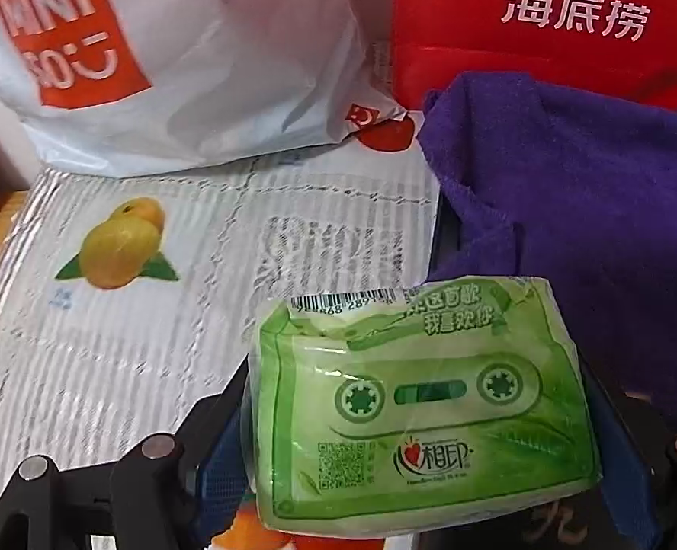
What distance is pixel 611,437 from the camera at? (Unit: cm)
7.8cm.
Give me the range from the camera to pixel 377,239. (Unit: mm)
256mm.
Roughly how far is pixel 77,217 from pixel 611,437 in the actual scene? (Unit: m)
0.313m.
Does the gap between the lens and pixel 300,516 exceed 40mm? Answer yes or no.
Yes.
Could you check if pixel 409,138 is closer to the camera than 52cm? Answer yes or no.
Yes.
